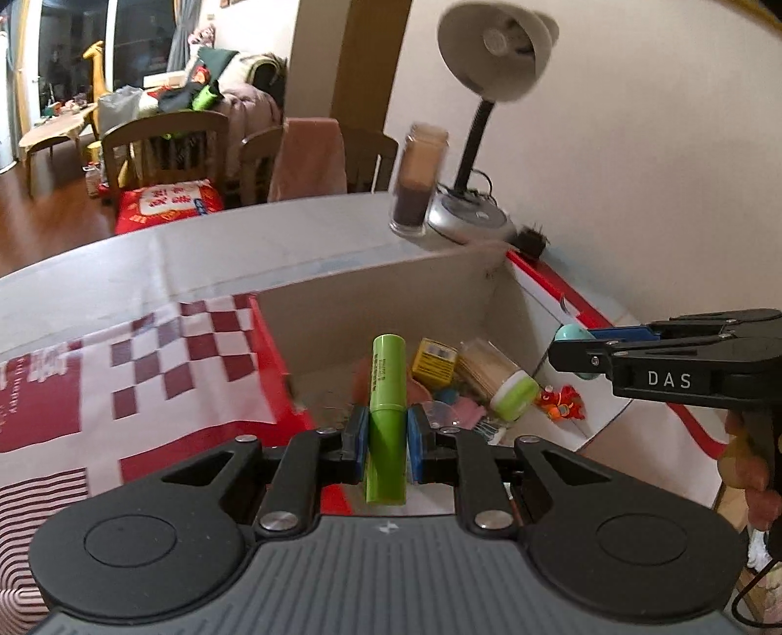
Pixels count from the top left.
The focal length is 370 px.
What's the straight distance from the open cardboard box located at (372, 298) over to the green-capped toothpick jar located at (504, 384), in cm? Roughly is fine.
Looks like 14 cm.
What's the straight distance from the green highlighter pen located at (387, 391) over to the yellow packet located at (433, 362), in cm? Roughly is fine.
Looks like 14 cm.
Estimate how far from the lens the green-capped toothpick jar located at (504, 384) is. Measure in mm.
Its depth is about 298 mm.
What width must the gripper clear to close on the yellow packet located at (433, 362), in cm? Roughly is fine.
My estimate is 3 cm.
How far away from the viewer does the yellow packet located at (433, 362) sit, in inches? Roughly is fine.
Roughly 11 in.
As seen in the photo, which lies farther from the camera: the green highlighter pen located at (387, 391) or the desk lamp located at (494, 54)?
The desk lamp sits farther back.
